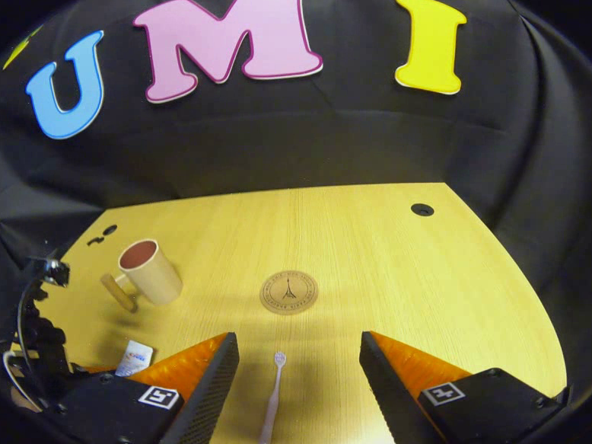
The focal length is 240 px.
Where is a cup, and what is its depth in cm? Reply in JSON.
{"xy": [146, 267], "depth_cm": 29.4}
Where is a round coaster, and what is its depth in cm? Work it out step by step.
Pixel: (288, 292)
Edge pixels: (260, 292), (317, 292)
Size in pixels = 317 − 260 = 57 px
Physical size ≈ 8.3 cm
Depth = focal length × physical size / size in pixels = 240 × 8.3 / 57 = 34.9 cm
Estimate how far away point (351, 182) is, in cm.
58.3
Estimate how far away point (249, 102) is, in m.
0.415
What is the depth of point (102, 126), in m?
0.402
